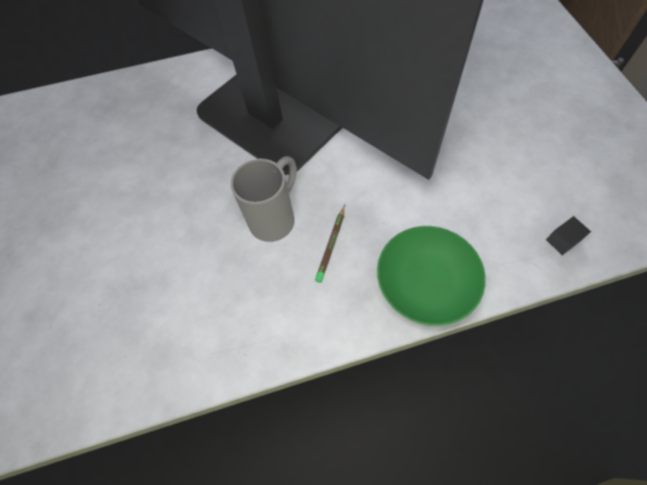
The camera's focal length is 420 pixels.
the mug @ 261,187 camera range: 0.583 m
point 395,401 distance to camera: 1.178 m
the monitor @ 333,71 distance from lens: 0.508 m
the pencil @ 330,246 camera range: 0.573 m
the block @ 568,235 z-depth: 0.540 m
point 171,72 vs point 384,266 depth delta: 0.213 m
